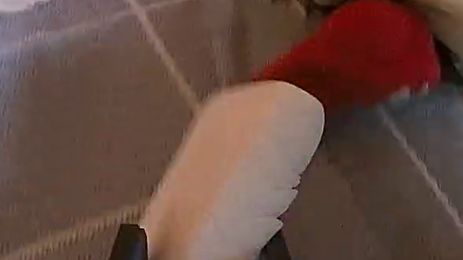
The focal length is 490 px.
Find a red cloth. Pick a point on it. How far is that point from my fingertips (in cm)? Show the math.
Where the fingertips would meet: pixel (195, 236), depth ~ 13.1 cm
Red cloth: pixel (359, 50), depth ~ 19.7 cm
Forward = object depth - fingertip depth = 19.7 - 13.1 = 6.6 cm
Right of the fingertips ~ 7.0 cm
Down from the fingertips ~ -6.0 cm
Distance = sqrt(forward**2 + right**2 + down**2) = sqrt(6.6**2 + 7.0**2 + (-6.0)**2) = 11.3 cm
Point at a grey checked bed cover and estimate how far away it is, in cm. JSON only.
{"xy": [43, 114], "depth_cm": 20.8}
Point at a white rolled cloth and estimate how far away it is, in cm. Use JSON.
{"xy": [233, 185], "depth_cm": 11.5}
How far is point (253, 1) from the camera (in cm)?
26.3
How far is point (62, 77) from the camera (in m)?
0.22
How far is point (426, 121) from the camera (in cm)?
22.0
